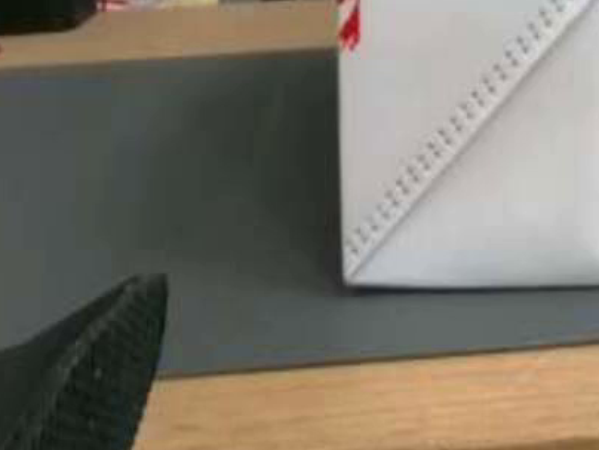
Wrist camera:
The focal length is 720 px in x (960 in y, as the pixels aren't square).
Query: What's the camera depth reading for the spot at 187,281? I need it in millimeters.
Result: around 293 mm
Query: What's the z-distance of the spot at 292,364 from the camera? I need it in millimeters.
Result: around 240 mm
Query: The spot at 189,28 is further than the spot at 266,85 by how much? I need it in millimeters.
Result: around 177 mm
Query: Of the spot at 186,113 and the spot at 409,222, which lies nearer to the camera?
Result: the spot at 409,222
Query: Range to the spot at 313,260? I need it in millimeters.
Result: around 297 mm
